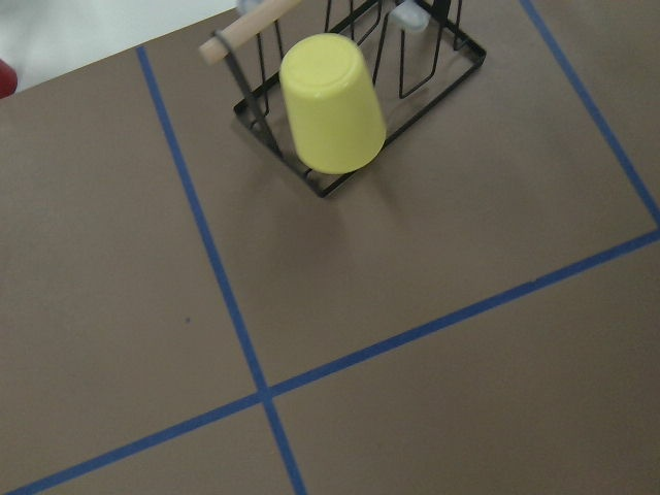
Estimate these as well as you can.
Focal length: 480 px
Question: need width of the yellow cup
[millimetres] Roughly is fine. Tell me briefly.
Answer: It's about 63 mm across.

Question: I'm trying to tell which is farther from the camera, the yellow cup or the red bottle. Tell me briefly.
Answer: That's the red bottle.

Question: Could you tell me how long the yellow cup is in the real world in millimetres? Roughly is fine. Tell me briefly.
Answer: Roughly 102 mm at its longest.

